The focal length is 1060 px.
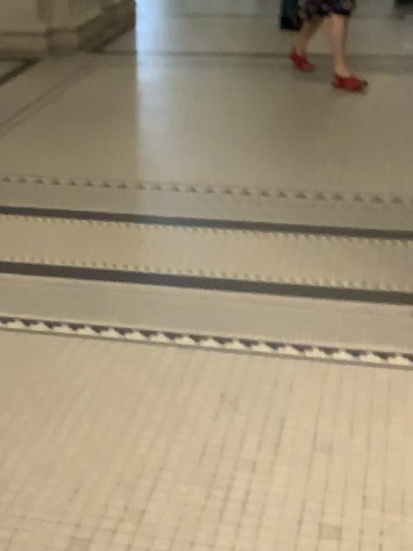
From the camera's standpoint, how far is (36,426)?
9.13 feet

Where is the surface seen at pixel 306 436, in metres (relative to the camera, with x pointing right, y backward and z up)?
(0.26, -2.76, -0.41)

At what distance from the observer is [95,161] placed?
4.91 m

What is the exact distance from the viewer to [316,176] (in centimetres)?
469

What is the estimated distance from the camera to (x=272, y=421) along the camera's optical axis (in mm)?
2832

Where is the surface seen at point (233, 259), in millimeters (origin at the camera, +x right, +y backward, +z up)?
(97, -3920, 60)

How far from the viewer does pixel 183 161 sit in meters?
4.90

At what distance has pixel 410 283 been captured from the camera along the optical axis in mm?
3700

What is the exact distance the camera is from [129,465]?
262cm

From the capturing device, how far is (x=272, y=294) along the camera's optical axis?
143 inches

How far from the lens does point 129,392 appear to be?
297 cm
